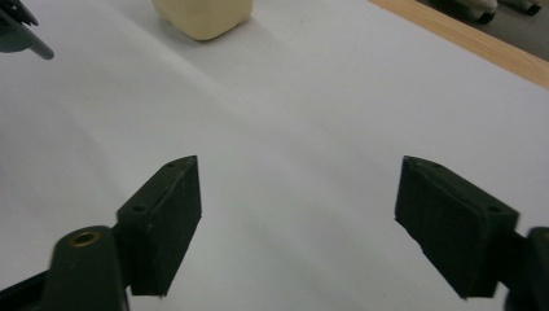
Operator: I want to know how far pixel (383, 44) is from the camera. (in centimetres)
Robot: Looks like 30.2 cm.
Operator: Is the separation between pixel (293, 219) and the camera under 10 cm? (yes/no)
Robot: no
Operator: Is pixel (250, 209) or is pixel (119, 236) the farther one from the camera?
Robot: Probably pixel (250, 209).
Operator: How far off is pixel (321, 249) from whoever took this picture? (in centimetres)
Robot: Looks like 18.0 cm.
Operator: Looking at this photo, what's the depth of pixel (475, 134)? (in centimetres)
Robot: Its depth is about 24.4 cm.
Operator: Could you work out the distance between pixel (119, 236) and pixel (250, 209)? (in centimetres)
Robot: Approximately 12.6 cm.
Operator: Find out if pixel (223, 87) is farther than 62 cm from the camera
(yes/no)
Robot: no
